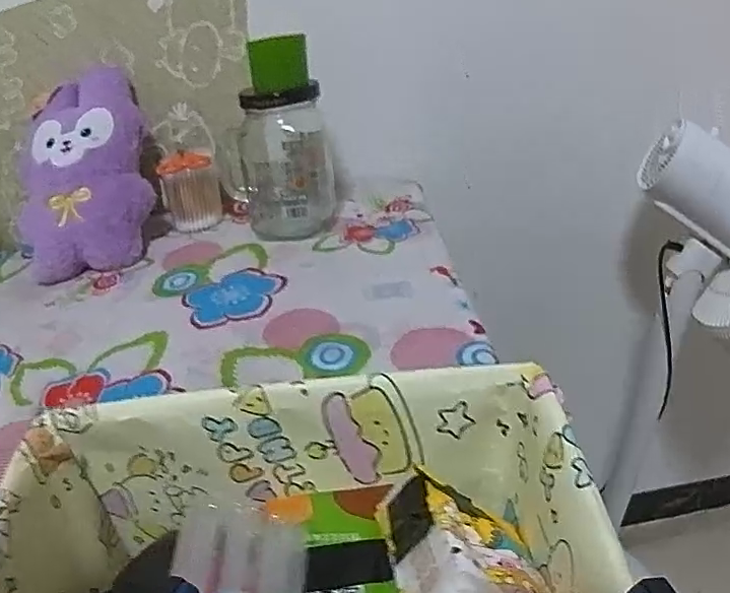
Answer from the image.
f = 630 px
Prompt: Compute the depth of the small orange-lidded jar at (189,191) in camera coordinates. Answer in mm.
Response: About 607 mm

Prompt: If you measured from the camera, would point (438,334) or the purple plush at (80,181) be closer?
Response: Point (438,334)

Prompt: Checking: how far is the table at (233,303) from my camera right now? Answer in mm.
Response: About 483 mm

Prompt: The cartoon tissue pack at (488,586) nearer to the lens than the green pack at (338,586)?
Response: Yes

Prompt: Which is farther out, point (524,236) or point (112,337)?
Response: Point (524,236)

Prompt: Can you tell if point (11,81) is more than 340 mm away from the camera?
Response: Yes

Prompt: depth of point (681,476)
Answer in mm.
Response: About 1009 mm

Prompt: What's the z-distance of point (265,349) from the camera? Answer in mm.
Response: About 417 mm

